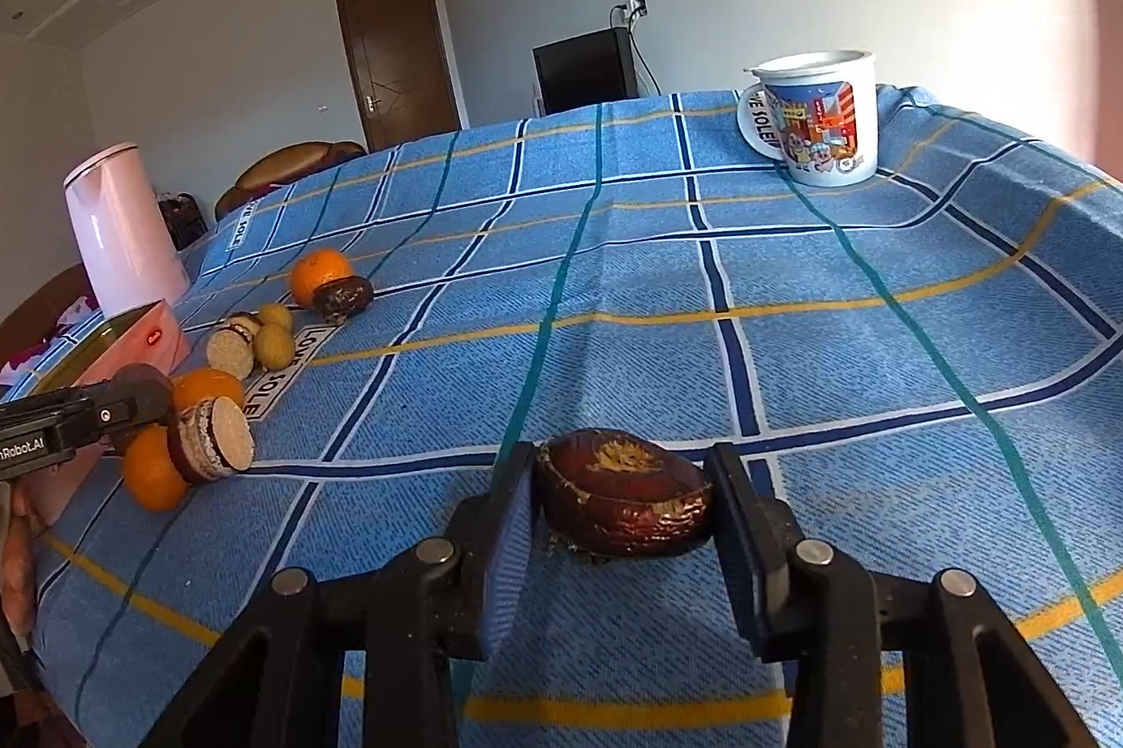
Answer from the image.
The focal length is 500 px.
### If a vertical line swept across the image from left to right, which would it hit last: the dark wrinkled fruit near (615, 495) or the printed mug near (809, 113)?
The printed mug

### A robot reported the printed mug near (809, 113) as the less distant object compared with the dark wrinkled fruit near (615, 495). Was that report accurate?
No

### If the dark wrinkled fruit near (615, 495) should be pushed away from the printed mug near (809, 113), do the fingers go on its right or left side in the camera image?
Right

